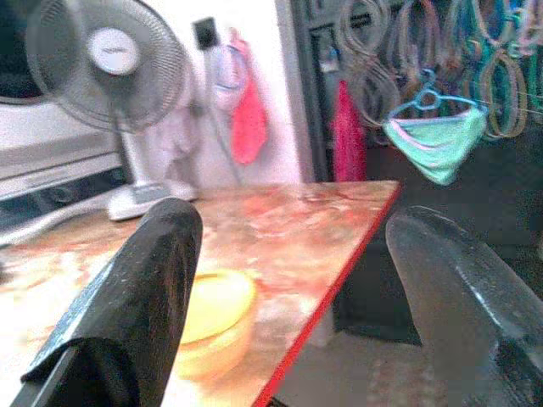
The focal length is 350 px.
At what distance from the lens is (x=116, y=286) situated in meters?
0.063

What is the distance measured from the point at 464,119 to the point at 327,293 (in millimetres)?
664

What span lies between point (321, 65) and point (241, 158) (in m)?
0.372

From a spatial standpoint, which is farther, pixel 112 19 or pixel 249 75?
pixel 249 75

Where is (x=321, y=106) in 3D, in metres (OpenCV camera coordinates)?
(0.147, -0.300, 1.085)

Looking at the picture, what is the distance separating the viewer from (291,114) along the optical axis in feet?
3.451

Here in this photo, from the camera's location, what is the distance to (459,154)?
0.857 m

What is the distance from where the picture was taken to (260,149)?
114.0 cm

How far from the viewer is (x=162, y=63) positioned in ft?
2.893

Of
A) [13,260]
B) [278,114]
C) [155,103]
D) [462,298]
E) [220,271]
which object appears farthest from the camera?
[278,114]

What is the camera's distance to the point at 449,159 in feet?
2.849

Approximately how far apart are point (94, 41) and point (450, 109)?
0.872m

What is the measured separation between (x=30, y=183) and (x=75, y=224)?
23.5cm

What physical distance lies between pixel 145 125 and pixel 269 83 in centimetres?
38.3

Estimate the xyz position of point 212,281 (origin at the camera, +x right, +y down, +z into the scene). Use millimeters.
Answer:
(-69, 89, 388)

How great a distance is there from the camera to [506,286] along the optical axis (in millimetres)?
63

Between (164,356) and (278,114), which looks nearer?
(164,356)

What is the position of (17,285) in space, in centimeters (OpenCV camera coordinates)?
(-45.2, 14.7, 60.8)

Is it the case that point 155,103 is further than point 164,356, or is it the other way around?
point 155,103

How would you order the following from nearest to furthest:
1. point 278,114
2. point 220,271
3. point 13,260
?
point 220,271
point 13,260
point 278,114

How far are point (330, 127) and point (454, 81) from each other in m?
0.362

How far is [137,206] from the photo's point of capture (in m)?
0.887

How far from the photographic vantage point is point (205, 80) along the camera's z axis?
3.702 feet
